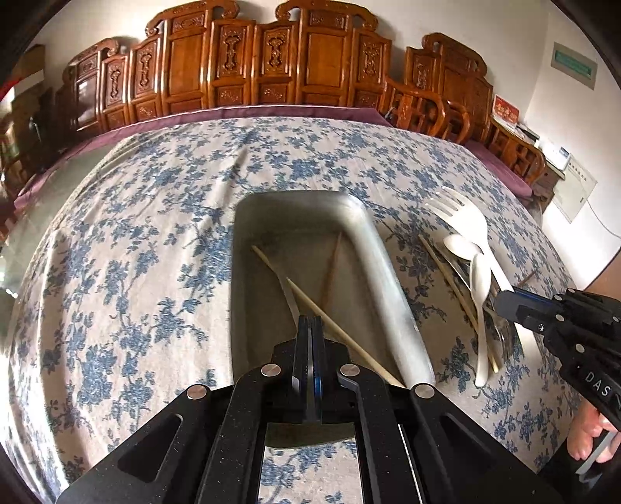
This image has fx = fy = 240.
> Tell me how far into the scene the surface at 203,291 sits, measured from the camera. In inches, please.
8.2
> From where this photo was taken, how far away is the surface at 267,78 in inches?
35.2
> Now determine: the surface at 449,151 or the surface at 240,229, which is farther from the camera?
surface at 449,151
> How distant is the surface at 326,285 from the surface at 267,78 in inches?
45.9
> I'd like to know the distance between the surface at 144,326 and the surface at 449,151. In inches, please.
30.5
